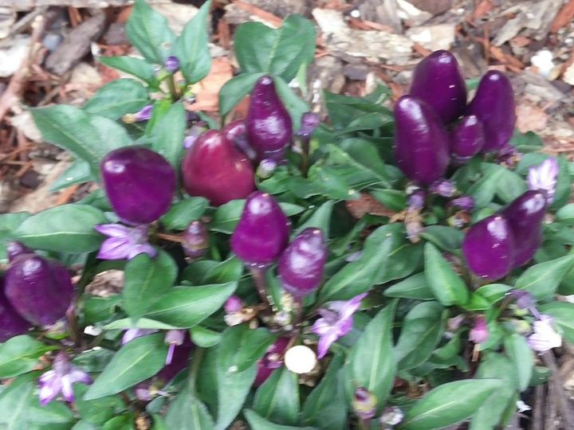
Q1. What's the distance to the green leaf at column 373, row 358 from the camera position?
(A) 374 millimeters (B) 558 millimeters (C) 250 millimeters (D) 168 millimeters
A1. (C)

Q2. What's the camera's distance to the purple pepper at column 419, row 141?
(A) 259 millimeters (B) 30 millimeters (C) 62 millimeters (D) 126 millimeters
A2. (A)

Q3. Depth reading at the surface at column 336, row 321?
(A) 128 millimeters (B) 250 millimeters (C) 488 millimeters
A3. (B)

Q4. distance camera the purple flower at column 335, row 322
(A) 149 millimeters (B) 421 millimeters (C) 250 millimeters
A4. (C)

Q5. How far into the scene is the surface at column 103, row 244, counting from the camera?
(A) 533 millimeters (B) 367 millimeters (C) 174 millimeters (D) 253 millimeters
A5. (D)

Q6. What's the distance to the surface at column 308, row 182 from the camera position?
(A) 162 millimeters (B) 272 millimeters (C) 767 millimeters (D) 456 millimeters
A6. (B)

Q7. What is the depth value of the surface at column 426, row 130?
(A) 120 millimeters (B) 256 millimeters
A7. (B)

Q8. Quick check: how far is the purple flower at column 335, row 322 from the green leaf at column 373, row 358? No need to be exact.
A8. 14 millimeters

